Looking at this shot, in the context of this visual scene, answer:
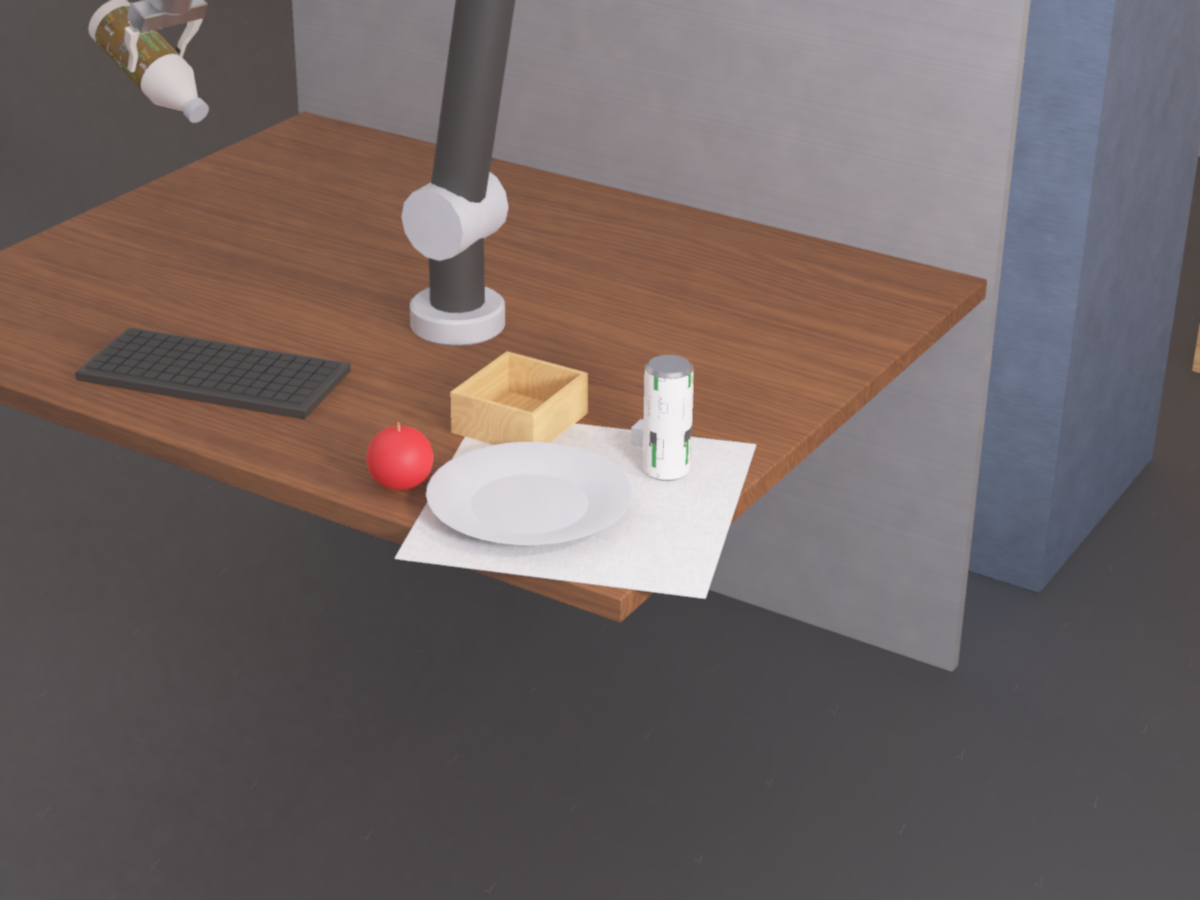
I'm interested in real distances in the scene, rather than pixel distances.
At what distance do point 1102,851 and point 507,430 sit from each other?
1010 millimetres

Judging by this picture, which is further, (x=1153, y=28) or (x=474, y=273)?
(x=1153, y=28)

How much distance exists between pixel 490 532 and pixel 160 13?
907mm

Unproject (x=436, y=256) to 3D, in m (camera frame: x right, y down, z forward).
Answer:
(-0.200, -0.236, 2.659)

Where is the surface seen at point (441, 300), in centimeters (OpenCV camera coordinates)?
(-19.7, -18.6, 270.5)

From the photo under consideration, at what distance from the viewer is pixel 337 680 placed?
3161mm

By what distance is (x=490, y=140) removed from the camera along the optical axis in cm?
260.5

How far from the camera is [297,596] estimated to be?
3356mm

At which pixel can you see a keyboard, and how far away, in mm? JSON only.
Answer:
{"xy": [215, 372], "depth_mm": 2599}

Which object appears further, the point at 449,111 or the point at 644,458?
the point at 449,111

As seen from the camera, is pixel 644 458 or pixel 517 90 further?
pixel 517 90

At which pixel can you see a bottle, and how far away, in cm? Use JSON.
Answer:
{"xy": [152, 63], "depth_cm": 281.0}

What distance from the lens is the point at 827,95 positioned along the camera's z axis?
2914 millimetres

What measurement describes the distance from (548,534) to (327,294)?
68.1 centimetres

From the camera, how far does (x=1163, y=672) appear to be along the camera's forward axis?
10.505 feet

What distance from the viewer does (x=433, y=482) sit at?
2369 mm

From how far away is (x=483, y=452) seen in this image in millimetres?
2431

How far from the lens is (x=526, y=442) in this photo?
245.0 cm

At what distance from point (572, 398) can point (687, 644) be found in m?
0.837
